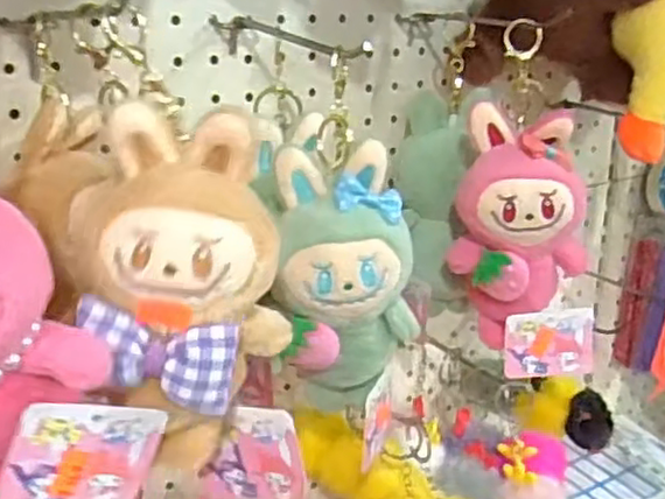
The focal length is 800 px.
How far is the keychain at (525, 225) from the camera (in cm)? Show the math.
Edge pixels: (523, 129), (502, 347)
True size ≈ 14.6 cm
Size in pixels = √((523 − 502)² + (347 − 129)²) = 219 px
Distance from the camera = focal length × true size ÷ size in pixels = 800 × 14.6 ÷ 219 = 53.3 cm
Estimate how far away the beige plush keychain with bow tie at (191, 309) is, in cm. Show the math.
Edge pixels: (147, 102), (196, 474)
True size ≈ 16.2 cm
Size in pixels = √((196 − 147)² + (474 − 102)²) = 375 px
Distance from the camera = focal length × true size ÷ size in pixels = 800 × 16.2 ÷ 375 = 34.6 cm
